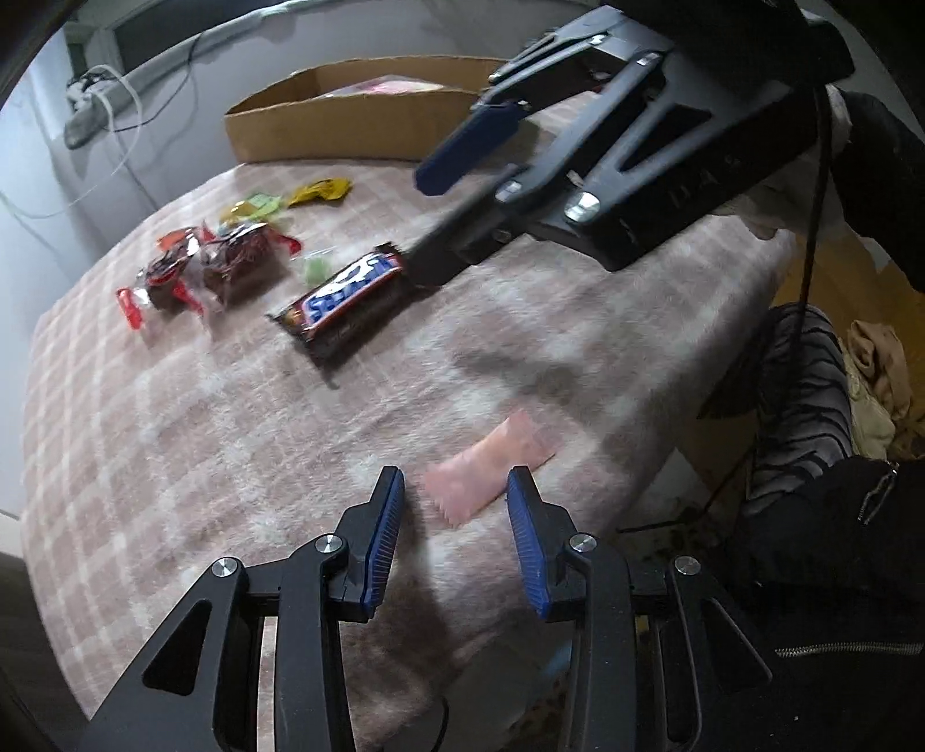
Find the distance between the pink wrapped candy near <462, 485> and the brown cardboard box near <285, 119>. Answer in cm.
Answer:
29.6
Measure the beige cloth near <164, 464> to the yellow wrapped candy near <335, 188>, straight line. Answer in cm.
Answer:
20.1
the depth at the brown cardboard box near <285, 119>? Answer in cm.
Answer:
20.2
